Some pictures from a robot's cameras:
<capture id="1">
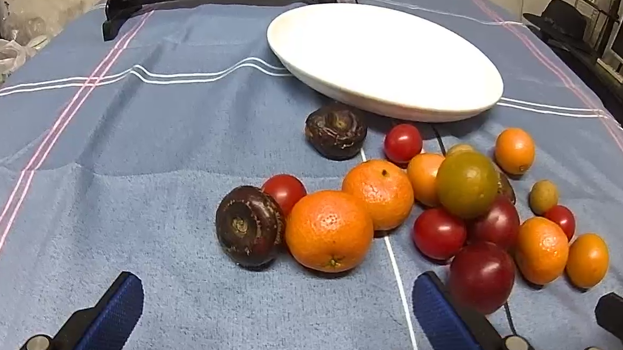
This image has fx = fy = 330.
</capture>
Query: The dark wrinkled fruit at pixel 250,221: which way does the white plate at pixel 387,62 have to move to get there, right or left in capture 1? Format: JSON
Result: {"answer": "left"}
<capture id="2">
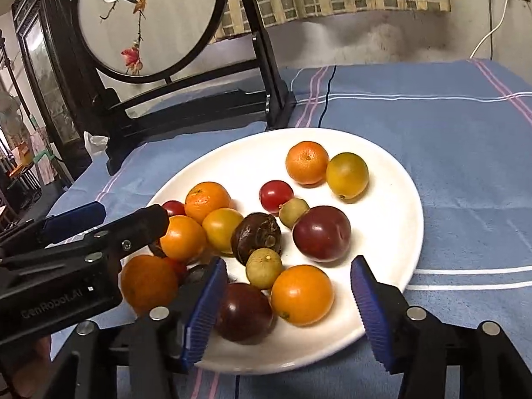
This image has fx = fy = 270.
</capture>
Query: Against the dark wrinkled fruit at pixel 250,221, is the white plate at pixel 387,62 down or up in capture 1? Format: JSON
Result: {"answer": "up"}
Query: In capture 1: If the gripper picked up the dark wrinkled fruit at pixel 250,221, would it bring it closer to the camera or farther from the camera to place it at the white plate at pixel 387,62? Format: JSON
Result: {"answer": "farther"}
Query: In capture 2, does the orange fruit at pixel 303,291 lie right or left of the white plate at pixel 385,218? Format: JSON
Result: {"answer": "left"}
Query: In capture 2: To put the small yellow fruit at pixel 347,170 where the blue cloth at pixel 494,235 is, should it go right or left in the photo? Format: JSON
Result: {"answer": "right"}
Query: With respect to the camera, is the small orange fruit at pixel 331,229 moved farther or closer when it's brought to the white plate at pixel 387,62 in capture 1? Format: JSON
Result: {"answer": "farther"}
